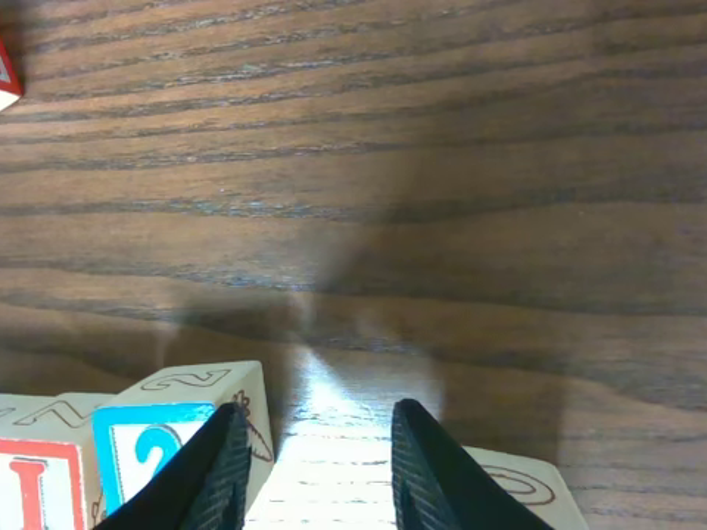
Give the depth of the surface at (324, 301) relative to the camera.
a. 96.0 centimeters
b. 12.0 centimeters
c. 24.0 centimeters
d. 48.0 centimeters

b

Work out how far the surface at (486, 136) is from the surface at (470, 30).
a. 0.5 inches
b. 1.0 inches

b

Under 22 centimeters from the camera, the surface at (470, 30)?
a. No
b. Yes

b

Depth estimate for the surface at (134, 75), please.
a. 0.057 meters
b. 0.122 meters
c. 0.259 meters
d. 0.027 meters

b

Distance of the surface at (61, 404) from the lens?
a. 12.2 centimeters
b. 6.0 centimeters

a

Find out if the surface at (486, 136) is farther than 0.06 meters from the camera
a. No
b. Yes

b

